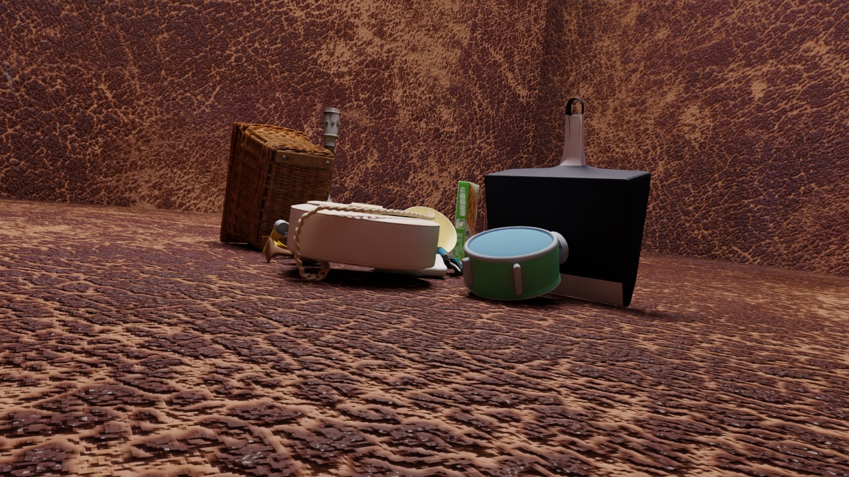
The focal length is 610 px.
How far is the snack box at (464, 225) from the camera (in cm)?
125.5
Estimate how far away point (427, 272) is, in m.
0.956
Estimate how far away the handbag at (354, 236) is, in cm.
86.8
